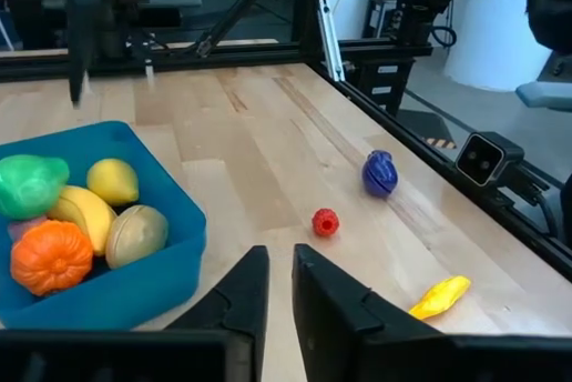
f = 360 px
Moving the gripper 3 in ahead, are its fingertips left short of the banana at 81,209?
yes
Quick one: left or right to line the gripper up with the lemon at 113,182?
left
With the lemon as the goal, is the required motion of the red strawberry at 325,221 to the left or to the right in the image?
left
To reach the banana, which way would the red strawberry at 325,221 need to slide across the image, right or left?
left
